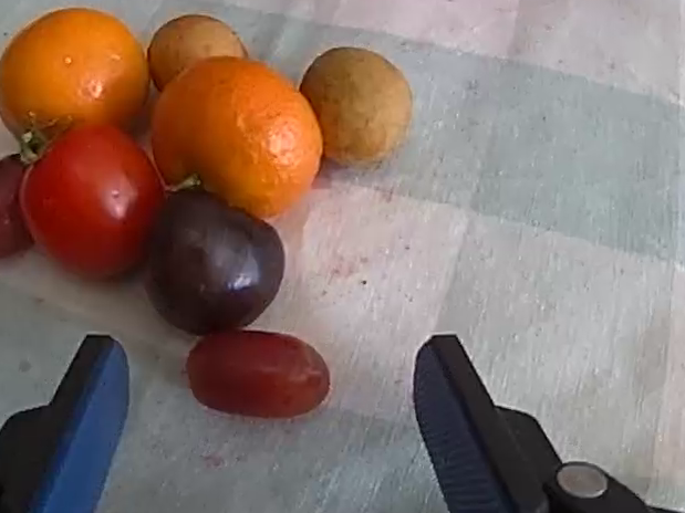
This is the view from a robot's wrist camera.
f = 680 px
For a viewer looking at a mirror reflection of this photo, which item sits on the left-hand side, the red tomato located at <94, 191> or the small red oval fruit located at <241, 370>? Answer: the small red oval fruit
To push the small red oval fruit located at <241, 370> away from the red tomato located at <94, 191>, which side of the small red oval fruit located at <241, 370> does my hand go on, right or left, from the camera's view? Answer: left
